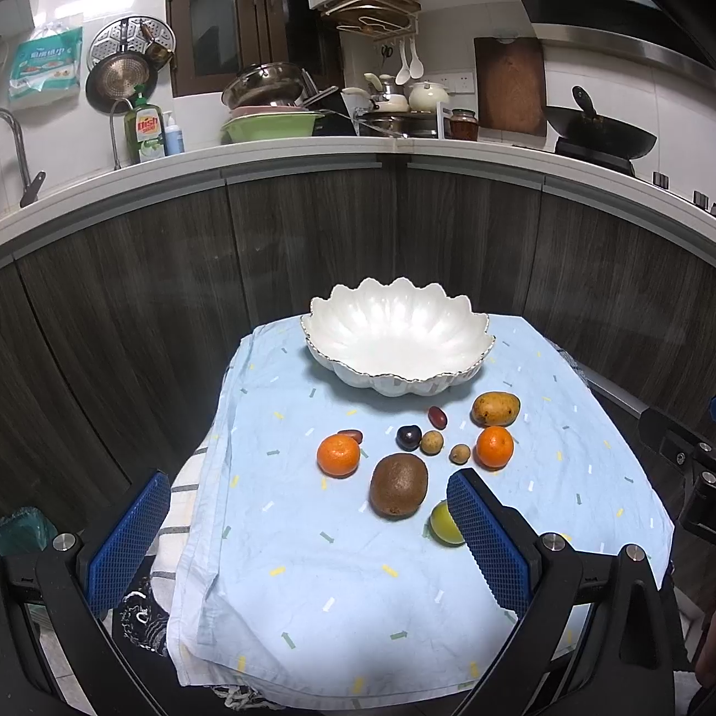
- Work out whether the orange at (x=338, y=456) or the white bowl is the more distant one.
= white bowl
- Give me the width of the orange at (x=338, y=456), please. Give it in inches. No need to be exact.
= 2
